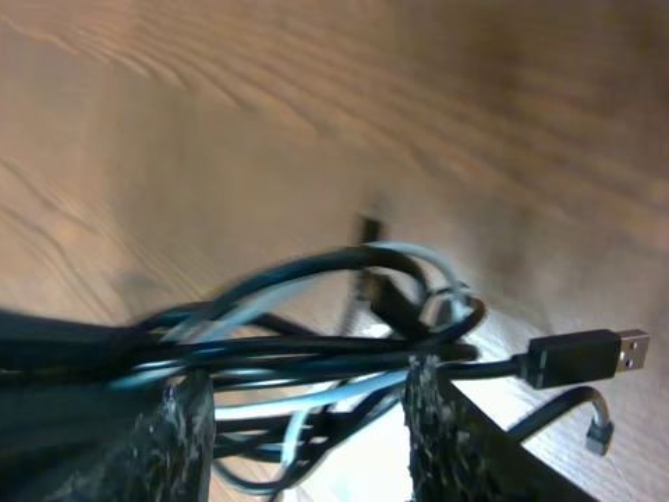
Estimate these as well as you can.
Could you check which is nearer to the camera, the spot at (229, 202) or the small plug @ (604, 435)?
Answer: The small plug @ (604, 435).
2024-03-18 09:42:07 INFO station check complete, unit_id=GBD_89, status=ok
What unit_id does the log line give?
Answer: GBD_89
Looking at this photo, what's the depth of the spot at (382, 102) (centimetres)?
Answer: 30.4 cm.
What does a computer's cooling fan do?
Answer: It moves air through the computer to carry heat away from its parts.
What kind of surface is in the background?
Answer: It is a brown surface with a wood grain pattern.
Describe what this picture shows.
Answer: A bundle of black and pale blue-white cables, one with a USB plug, is seen close up near dark gripper fingers above a wood-grained surface.
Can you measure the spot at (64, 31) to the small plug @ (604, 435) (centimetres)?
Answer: 67.1 cm.
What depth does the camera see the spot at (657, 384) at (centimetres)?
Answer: 22.7 cm.
